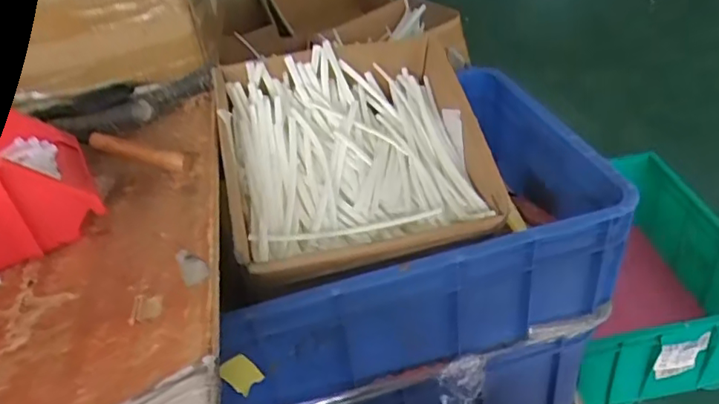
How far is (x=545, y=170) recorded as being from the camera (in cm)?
87.1

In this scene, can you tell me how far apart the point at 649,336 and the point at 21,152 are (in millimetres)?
1014

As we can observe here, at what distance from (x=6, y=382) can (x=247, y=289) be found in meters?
0.25

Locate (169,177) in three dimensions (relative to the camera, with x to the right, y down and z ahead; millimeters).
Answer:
(-215, -28, 677)

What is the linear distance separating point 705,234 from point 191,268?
1130mm

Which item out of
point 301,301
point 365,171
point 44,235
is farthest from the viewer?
point 365,171

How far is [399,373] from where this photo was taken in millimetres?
747

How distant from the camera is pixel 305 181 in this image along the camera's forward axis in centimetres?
78.7

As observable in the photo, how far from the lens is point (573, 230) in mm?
669

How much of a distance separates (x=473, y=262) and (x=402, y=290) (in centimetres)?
8.3

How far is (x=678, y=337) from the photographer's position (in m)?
1.07

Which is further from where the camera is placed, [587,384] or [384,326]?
[587,384]

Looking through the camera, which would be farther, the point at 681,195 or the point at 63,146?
the point at 681,195

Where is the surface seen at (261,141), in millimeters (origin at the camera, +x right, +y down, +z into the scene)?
(-131, -81, 805)

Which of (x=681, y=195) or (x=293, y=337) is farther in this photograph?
(x=681, y=195)

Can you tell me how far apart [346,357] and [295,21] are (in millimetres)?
1942

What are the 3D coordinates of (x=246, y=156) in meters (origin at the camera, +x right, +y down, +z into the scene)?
(-0.150, -0.061, 0.797)

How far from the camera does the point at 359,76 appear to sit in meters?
0.86

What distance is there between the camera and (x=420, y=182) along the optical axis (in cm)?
77.3

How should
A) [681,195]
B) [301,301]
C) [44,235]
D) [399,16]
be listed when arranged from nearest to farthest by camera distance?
[44,235] → [301,301] → [681,195] → [399,16]

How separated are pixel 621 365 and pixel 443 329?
57.6cm

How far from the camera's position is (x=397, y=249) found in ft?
2.20

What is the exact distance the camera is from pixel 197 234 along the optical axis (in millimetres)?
590
